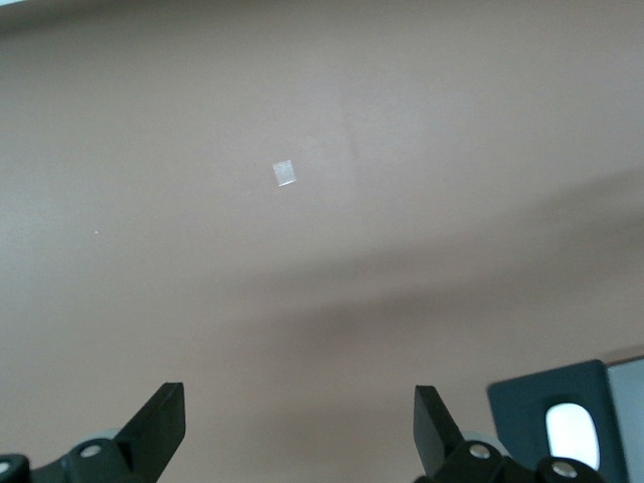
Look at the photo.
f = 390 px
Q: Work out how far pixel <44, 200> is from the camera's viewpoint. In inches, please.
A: Approximately 21.4 inches.
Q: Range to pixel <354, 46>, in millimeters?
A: 496 millimeters.
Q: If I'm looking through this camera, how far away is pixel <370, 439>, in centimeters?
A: Maybe 57.1 centimeters.
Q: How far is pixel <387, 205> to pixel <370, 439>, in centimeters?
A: They're about 34.2 centimeters apart.
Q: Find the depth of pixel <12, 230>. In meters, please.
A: Approximately 0.553 meters.
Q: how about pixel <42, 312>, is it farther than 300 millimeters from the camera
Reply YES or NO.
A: YES.
